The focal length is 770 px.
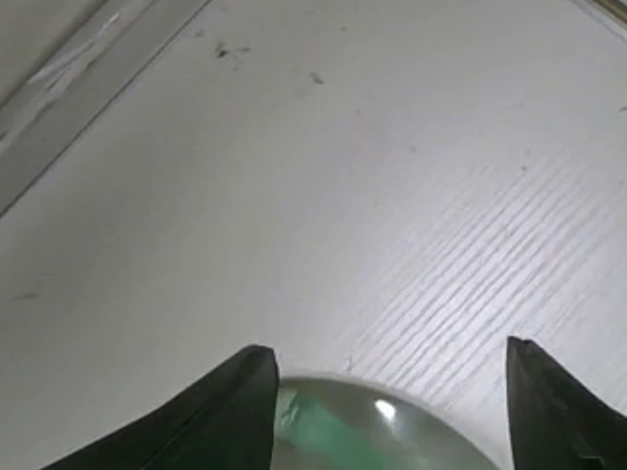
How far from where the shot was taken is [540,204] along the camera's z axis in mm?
288

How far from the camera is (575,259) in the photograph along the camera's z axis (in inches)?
10.99

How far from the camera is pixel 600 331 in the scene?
270mm

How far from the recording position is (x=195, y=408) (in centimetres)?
11.0

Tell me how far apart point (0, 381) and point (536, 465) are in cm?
27.2

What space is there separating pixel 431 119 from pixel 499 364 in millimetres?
102

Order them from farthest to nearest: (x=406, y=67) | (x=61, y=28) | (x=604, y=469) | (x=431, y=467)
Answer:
(x=61, y=28), (x=406, y=67), (x=431, y=467), (x=604, y=469)

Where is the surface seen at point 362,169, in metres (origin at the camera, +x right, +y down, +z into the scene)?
(0.020, -0.026, 0.310)

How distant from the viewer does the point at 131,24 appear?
36.6cm

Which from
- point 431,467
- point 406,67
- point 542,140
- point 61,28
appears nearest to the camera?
point 431,467

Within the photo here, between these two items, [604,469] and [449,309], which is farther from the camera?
[449,309]

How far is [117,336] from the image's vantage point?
0.318 meters

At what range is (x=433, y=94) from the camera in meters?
0.311

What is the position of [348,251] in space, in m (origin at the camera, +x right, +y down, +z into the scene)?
(0.014, 0.007, 0.303)

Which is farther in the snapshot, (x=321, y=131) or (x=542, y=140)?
(x=321, y=131)

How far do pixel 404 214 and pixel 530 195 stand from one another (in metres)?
0.050

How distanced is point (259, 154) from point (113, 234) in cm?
6.9

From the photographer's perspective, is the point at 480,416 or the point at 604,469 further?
the point at 480,416

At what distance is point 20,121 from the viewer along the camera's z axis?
1.203 ft

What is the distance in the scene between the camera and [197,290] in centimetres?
31.5

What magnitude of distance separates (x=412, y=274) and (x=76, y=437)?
0.146 m

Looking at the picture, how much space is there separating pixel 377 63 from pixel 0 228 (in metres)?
0.175

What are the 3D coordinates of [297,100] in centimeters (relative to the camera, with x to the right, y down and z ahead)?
(-0.6, -5.6, 32.6)
